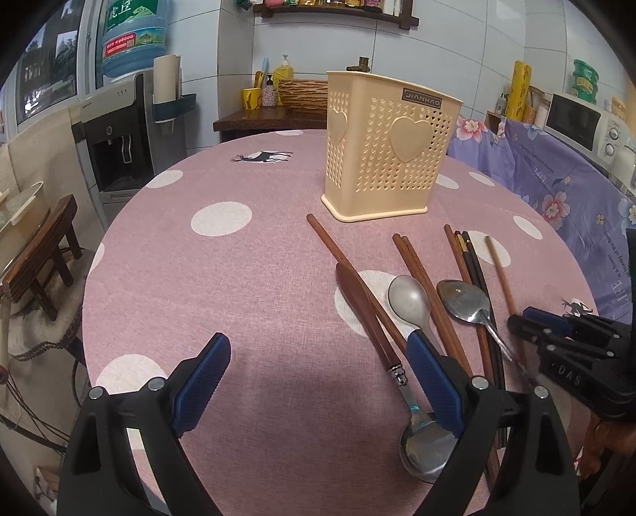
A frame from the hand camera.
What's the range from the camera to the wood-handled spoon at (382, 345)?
About 15.0 cm
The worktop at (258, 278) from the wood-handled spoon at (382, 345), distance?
About 10.7 cm
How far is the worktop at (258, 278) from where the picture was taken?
About 19.1 cm
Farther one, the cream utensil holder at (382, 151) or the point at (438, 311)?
The cream utensil holder at (382, 151)
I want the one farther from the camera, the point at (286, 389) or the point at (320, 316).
The point at (320, 316)
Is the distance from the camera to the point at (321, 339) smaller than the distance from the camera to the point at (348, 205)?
Yes
